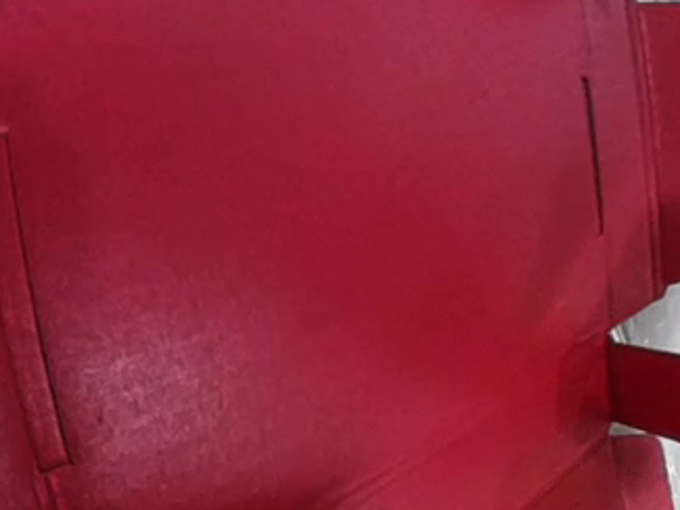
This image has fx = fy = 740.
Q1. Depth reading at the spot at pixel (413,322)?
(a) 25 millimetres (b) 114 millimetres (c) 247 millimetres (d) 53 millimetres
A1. b

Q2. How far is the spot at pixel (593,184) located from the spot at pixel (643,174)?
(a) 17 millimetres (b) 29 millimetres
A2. b

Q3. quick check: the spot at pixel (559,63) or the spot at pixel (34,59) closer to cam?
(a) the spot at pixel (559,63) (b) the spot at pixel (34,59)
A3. b

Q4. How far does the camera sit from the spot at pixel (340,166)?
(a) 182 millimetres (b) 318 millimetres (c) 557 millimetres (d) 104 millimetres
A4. d

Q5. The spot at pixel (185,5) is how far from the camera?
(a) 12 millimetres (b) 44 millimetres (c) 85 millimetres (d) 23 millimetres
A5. c

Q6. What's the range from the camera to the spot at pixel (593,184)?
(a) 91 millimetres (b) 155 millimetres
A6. b

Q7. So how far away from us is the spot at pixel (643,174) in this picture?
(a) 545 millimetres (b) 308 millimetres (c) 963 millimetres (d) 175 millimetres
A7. d

